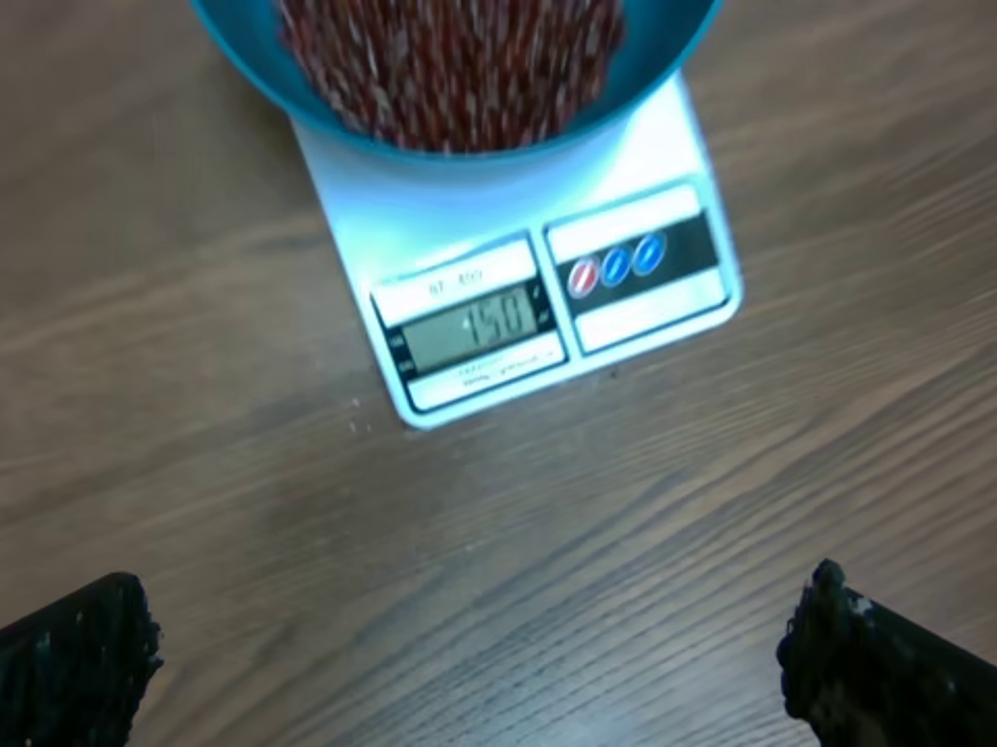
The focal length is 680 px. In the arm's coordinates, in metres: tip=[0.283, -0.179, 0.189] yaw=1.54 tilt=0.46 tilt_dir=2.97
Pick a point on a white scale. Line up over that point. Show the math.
White scale: pixel (539, 266)
Spot straight below the gripper: (449, 452)
Offset right in the image: about 0.036 m
Offset up in the image: about 0.078 m
Image right, in the arm's axes = (cos(yaw), sin(yaw)) = (cos(1.54), sin(1.54)) = (0.031, 1.000)
Image up, in the arm's axes = (-sin(yaw), cos(yaw)) = (-1.000, 0.031)
Move = offset right * image right + offset up * image up = 0.036 * (0.031, 1.000) + 0.078 * (-1.000, 0.031) = (-0.077, 0.038) m
New position = tip + move = (0.283, -0.179) + (-0.077, 0.038) = (0.206, -0.141) m
Length of the move = sqrt((-0.077)^2 + 0.038^2) = 0.086 m
Lined up before moving (within 0.02 m)? 0.086 >= 0.02, so no
